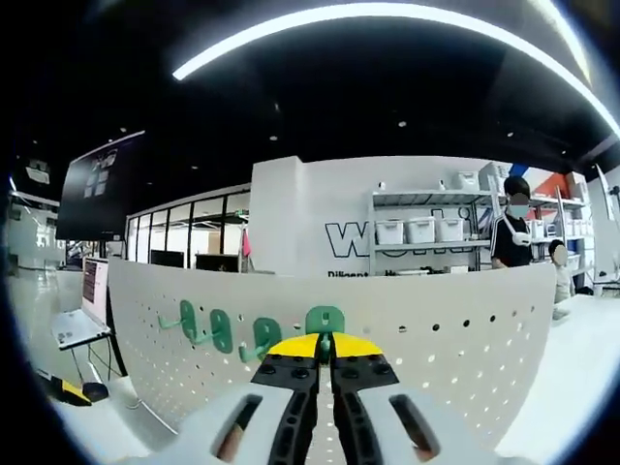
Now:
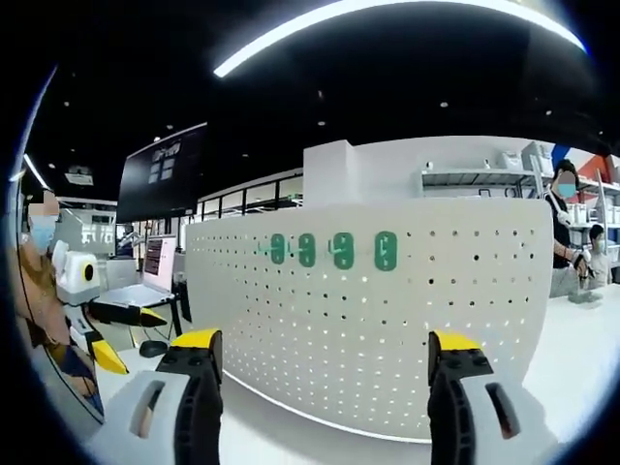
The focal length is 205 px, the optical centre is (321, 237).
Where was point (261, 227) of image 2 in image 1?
[169, 286]
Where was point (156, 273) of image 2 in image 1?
[92, 301]
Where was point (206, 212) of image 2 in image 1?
[154, 224]
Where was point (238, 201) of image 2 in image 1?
[186, 213]
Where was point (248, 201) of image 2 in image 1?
[195, 215]
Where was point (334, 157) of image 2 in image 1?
[284, 174]
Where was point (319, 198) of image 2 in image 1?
[265, 217]
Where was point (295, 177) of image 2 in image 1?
[243, 193]
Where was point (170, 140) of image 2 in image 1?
[108, 149]
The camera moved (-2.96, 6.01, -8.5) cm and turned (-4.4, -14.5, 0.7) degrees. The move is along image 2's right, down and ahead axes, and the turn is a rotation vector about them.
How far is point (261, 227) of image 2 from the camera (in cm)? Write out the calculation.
Same point in image 1: (169, 286)
Lens distortion: too large to triangulate
Depth by eye ≈ 31.4 cm
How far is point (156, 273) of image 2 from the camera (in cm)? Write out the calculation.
Same point in image 1: (92, 301)
Lens distortion: too large to triangulate
Depth by eye ≈ 66.8 cm
